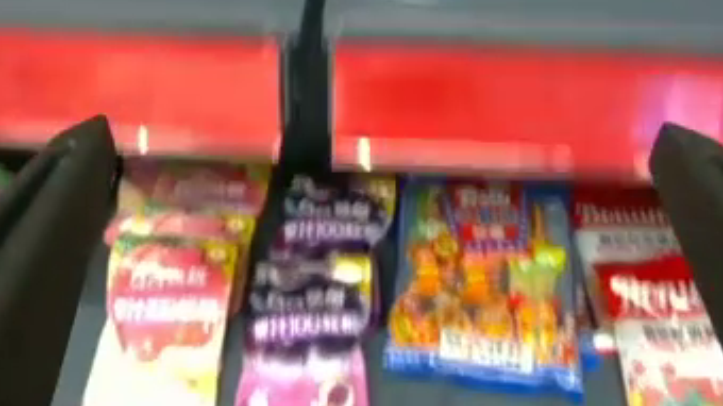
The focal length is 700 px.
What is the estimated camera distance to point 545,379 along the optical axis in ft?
1.842

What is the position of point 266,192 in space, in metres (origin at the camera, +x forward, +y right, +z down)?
(0.679, -0.094, -0.010)

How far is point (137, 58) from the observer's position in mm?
239

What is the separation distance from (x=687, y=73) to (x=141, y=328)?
0.479 m

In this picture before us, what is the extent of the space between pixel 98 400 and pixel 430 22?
46.2 centimetres

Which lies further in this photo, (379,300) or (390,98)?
(379,300)

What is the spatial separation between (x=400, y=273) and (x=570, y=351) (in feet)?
0.493

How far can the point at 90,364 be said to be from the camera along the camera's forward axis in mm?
582

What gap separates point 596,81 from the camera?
234 mm

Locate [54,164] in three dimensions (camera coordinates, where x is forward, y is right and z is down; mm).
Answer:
(105, -47, -6)

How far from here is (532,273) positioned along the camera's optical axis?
24.03 inches

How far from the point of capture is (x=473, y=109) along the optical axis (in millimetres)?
240

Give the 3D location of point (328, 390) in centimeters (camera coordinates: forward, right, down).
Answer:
(56.7, -2.8, 15.0)

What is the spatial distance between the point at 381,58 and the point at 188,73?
0.067 meters

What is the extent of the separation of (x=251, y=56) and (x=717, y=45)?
0.155 meters

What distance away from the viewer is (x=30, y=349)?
90 millimetres

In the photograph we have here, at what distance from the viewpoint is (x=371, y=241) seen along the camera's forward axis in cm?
64.1

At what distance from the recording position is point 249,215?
65.6 centimetres

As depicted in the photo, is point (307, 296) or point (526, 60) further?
point (307, 296)

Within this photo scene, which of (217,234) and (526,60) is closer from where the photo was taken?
(526,60)
